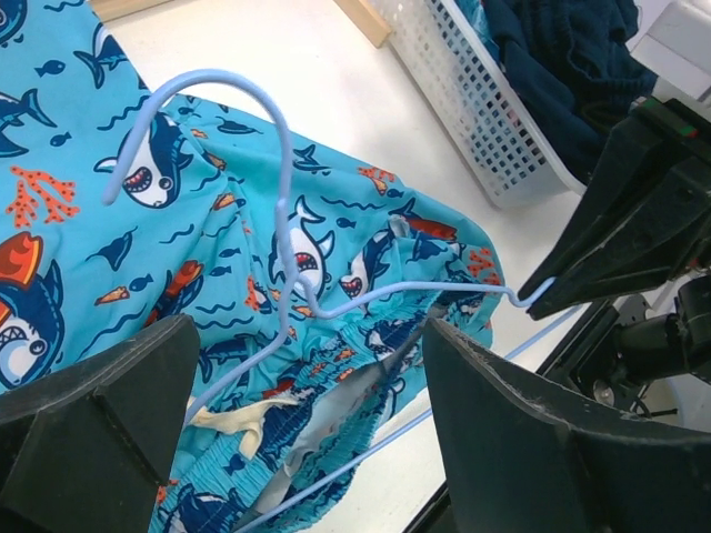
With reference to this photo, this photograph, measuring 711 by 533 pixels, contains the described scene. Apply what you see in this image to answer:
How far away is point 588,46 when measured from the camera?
0.453 meters

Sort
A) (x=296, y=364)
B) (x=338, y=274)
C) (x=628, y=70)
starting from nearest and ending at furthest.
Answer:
(x=296, y=364)
(x=338, y=274)
(x=628, y=70)

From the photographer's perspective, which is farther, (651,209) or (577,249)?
(577,249)

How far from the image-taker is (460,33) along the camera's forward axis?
480 millimetres

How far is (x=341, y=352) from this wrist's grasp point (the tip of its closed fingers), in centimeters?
17.3

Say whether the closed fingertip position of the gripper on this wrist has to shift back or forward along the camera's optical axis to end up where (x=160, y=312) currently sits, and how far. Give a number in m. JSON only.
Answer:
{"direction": "forward", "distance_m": 0.141}

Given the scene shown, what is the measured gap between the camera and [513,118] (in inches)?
18.41

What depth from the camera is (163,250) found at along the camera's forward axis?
0.296 meters

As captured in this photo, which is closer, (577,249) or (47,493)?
(47,493)

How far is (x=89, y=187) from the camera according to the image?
0.301 metres

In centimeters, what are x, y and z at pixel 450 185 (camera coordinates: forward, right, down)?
(52.1, 9.9, -8.5)

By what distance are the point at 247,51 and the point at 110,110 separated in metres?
0.174

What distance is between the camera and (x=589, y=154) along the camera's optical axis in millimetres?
439

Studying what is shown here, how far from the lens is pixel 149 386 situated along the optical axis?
4.19 inches

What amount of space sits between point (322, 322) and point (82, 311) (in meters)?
0.157

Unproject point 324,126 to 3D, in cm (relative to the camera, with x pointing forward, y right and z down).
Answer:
(45.8, -3.0, -13.3)

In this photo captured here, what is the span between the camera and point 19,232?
0.269 meters

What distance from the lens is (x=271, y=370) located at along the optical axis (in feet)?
1.063

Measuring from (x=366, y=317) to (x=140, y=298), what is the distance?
0.501 ft

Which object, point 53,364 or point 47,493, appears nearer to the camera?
point 47,493

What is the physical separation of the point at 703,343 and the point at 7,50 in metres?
0.583

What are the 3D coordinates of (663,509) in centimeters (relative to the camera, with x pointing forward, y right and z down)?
(4.9, 3.0, 2.4)

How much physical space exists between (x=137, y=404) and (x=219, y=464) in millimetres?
179

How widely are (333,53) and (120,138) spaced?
0.272m

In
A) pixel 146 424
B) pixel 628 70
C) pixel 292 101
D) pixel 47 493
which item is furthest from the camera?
pixel 628 70

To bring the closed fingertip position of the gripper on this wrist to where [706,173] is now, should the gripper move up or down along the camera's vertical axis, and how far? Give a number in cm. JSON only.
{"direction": "up", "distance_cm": 6.0}

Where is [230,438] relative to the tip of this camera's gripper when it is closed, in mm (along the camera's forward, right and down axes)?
(120, -57, 80)
